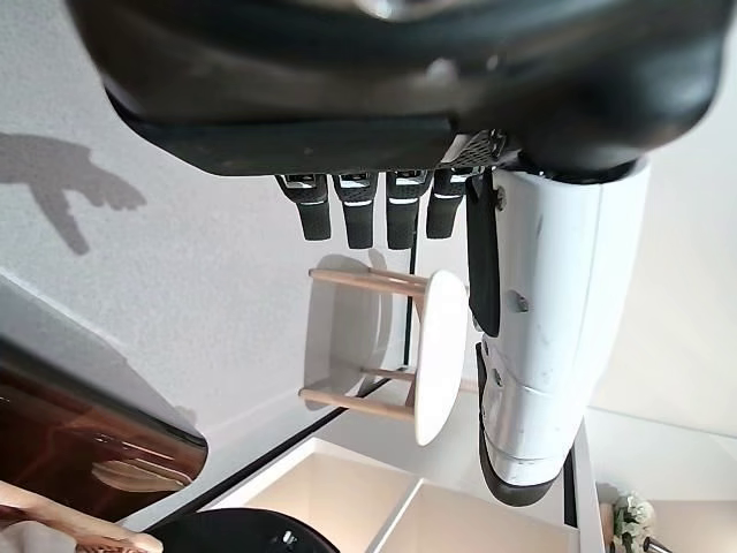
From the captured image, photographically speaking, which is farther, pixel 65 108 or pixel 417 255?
pixel 417 255

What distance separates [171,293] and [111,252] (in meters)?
0.116

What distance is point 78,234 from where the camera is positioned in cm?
52.3

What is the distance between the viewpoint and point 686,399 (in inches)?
40.71

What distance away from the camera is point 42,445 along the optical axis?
271 mm

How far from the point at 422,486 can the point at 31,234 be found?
779mm

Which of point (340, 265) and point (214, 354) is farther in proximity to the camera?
point (340, 265)

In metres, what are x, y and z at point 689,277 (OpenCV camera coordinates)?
(0.837, 0.016, 0.998)

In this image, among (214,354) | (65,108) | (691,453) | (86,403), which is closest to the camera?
(86,403)

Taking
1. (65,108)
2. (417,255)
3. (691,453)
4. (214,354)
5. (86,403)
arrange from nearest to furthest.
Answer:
(86,403)
(65,108)
(214,354)
(691,453)
(417,255)

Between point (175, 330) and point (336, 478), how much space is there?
1.687 ft

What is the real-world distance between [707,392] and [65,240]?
1.473 m

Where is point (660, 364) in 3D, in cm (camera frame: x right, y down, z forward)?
(79.7, 26.4, 104.9)

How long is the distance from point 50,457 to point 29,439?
1.01 inches

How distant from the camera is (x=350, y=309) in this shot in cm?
118.1

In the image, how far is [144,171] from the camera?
0.588 m

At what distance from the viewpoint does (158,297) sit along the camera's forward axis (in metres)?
0.628

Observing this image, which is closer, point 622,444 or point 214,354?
point 214,354

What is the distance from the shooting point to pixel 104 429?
293mm

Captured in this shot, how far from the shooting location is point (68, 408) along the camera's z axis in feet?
0.885

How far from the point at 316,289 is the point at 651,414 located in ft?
3.355

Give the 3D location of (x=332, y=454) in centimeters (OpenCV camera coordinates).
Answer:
(-11.0, 44.0, 89.4)

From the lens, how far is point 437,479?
78.1 cm
